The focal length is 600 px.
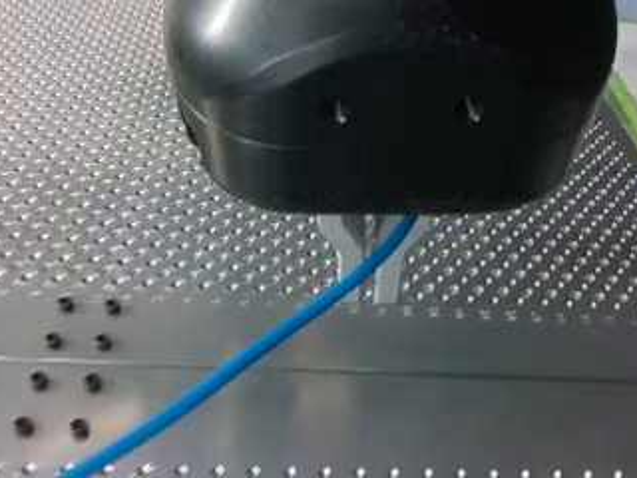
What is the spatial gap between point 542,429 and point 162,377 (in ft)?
0.794

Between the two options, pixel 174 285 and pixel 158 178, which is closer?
pixel 174 285

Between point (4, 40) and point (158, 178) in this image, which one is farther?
point (4, 40)

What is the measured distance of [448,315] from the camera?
1.458 feet

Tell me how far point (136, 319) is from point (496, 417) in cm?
24.4

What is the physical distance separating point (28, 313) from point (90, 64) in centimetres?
34.1

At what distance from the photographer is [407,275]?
470mm

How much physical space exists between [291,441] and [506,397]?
147mm

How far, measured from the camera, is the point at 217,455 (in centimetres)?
34.1

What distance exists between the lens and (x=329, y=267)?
1.525 feet

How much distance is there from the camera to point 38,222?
1.516 feet

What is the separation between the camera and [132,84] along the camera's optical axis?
0.625 meters

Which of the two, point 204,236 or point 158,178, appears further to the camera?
point 158,178

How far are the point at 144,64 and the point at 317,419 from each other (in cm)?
45.6

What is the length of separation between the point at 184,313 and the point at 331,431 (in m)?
0.130

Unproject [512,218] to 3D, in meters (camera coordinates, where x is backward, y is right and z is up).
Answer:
(-0.542, 0.174, 0.019)

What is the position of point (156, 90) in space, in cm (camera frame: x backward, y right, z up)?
(-62.3, -16.5, 15.1)

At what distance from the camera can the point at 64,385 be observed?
0.361 m

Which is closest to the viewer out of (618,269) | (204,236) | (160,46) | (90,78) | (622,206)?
(204,236)

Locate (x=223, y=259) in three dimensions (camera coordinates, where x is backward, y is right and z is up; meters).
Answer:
(-0.459, -0.072, -0.016)

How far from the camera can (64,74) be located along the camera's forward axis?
24.45 inches

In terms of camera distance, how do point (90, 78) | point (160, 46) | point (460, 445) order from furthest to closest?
1. point (160, 46)
2. point (90, 78)
3. point (460, 445)

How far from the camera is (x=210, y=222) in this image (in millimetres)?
485
